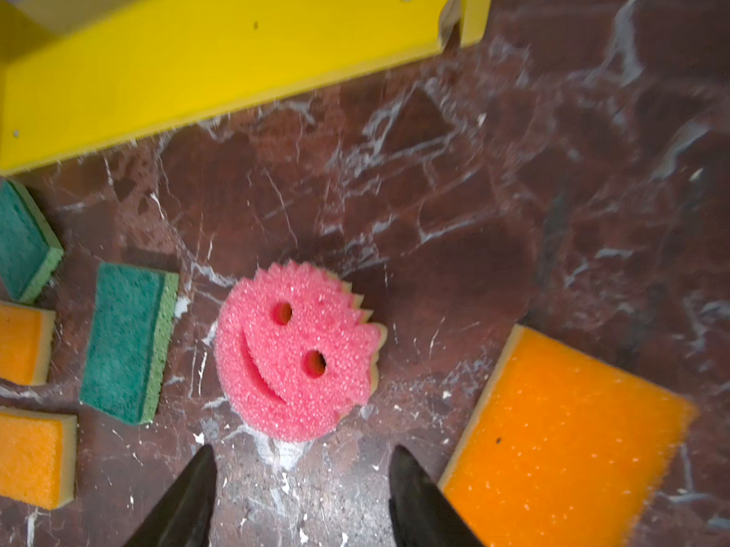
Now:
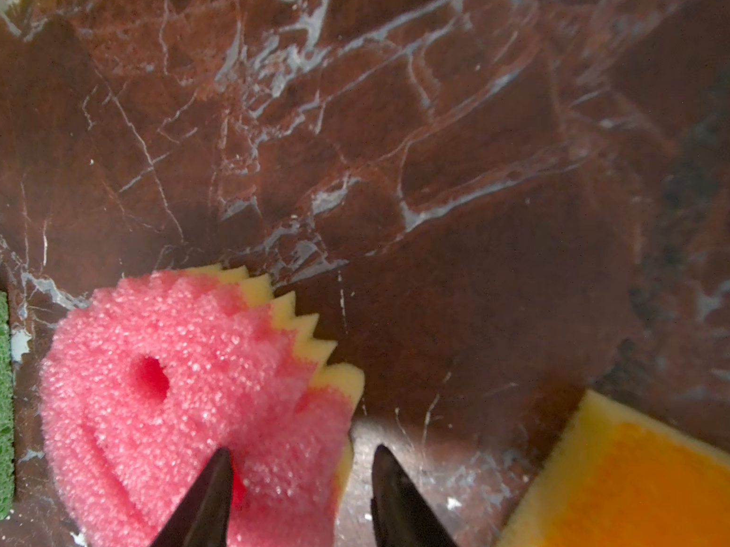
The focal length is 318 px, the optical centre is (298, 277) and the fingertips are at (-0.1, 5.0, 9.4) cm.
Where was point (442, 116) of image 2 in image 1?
[439, 189]
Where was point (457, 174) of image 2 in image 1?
[447, 216]
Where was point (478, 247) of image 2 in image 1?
[458, 251]
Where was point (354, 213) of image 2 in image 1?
[394, 234]
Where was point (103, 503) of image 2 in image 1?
[244, 380]
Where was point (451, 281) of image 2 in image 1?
[444, 268]
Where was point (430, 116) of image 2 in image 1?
[434, 188]
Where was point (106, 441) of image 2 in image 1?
[253, 344]
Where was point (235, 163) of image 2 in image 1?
[331, 207]
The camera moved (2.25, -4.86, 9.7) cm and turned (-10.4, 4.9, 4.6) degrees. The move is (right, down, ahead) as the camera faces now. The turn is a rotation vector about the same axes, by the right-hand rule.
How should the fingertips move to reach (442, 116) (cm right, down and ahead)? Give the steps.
Match in image 1: (439, 189)
Lens distortion: small
With the camera's turn undone = (439, 189) rotated by (10.4, -4.9, -4.6) degrees = (406, 116)
Parallax in x = 406 − 442 = -36 px
Pixels from centre = 406 − 298 = 108 px
Depth = (focal length × move right − pixels from centre × move ahead) / parallax = (318 × 2.25 − 108 × 9.7) / (-36) = (715.5 − 1047.6) / (-36) = -332.1 / (-36) = 9.2 cm
Right of the camera ≈ 4.2 cm
Down from the camera ≈ -4.4 cm
From the fingertips = (right, down, depth) − fingertips = (4.2, -4.4, 9.2) − (-0.1, 5.0, 9.4) = (4.3, -9.4, -0.2) cm
Between the fingers? no
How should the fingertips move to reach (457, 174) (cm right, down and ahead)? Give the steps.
Match in image 1: (447, 216)
Lens distortion: small
With the camera's turn undone = (447, 216) rotated by (10.4, -4.9, -4.6) degrees = (415, 146)
Parallax in x = 415 − 457 = -42 px
Pixels from centre = 415 − 298 = 117 px
Depth = (focal length × move right − pixels from centre × move ahead) / parallax = (318 × 2.25 − 117 × 9.7) / (-42) = (715.5 − 1134.9) / (-42) = -419.4 / (-42) = 10.0 cm
Right of the camera ≈ 5.1 cm
Down from the camera ≈ -3.0 cm
From the fingertips = (right, down, depth) − fingertips = (5.1, -3.0, 10.0) − (-0.1, 5.0, 9.4) = (5.2, -8.0, 0.6) cm
Between the fingers? no
